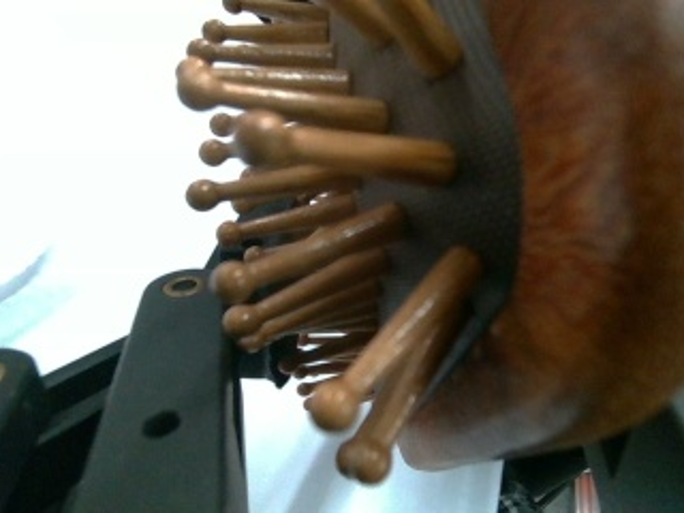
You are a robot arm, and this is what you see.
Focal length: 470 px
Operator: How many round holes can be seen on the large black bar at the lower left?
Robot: Two holes
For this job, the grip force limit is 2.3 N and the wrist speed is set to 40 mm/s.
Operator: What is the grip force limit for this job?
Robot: 2.3 N
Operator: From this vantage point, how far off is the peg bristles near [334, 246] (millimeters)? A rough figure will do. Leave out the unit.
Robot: 73
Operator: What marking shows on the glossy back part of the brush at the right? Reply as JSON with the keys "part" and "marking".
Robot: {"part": "brush back", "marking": "streaky wood grain"}
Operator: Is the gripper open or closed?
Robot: The gripper looks open, with black parts on both sides of the view.
